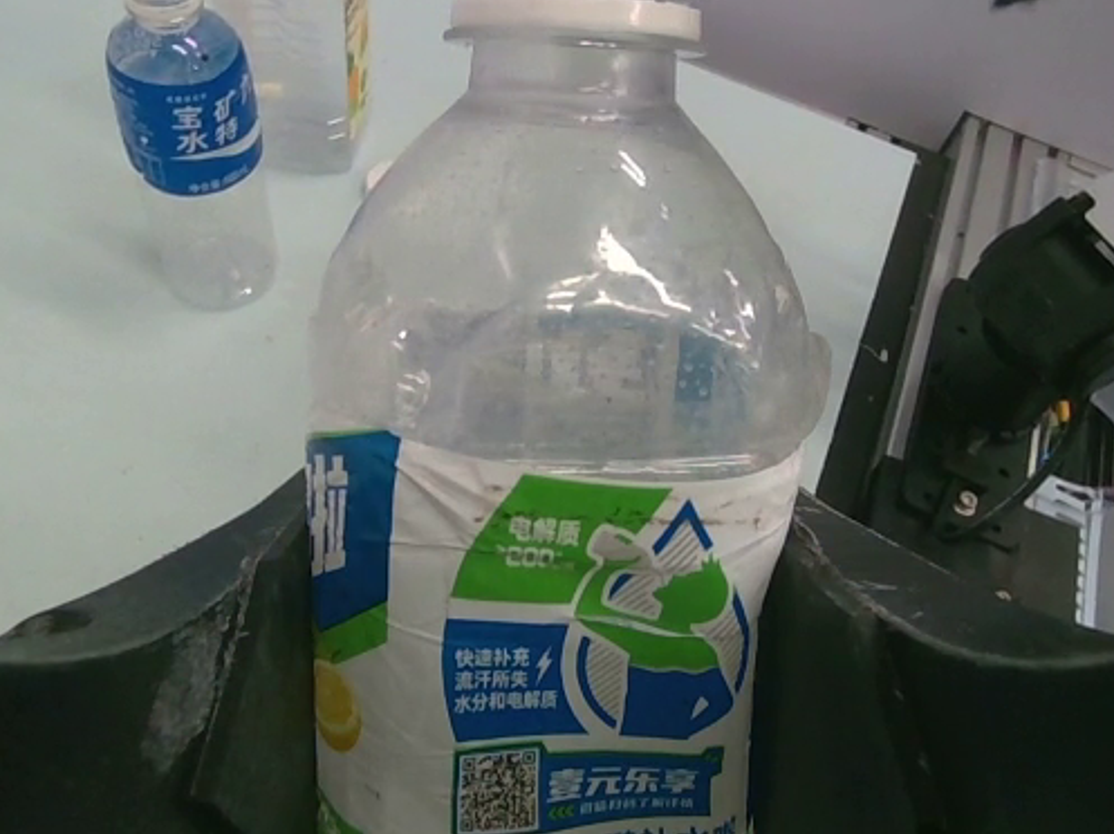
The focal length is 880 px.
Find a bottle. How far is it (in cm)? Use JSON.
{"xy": [180, 79], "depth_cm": 39.4}
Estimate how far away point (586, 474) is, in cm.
9.3
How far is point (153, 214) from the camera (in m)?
0.47
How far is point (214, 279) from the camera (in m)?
0.50
